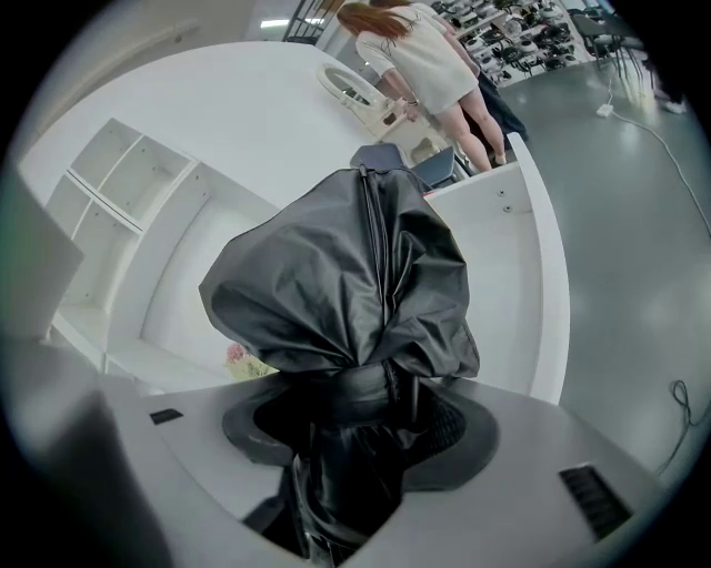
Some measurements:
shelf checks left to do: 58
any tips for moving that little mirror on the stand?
hold the frame, keep it upright
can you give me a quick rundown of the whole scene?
a shiny black, wrinkled cover fills the middle of a fisheye view, with white furniture and open cubbies behind it. near the top, someone with long reddish hair in a short white outfit is facing away, by a small oval mirror. the floor is smooth and grey, with cables lying on it to the right.
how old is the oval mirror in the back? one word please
unknown
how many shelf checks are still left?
there are 58 shelf checks left.
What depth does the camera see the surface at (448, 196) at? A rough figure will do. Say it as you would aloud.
twenty-two centimetres
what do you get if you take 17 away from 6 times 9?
that's 37
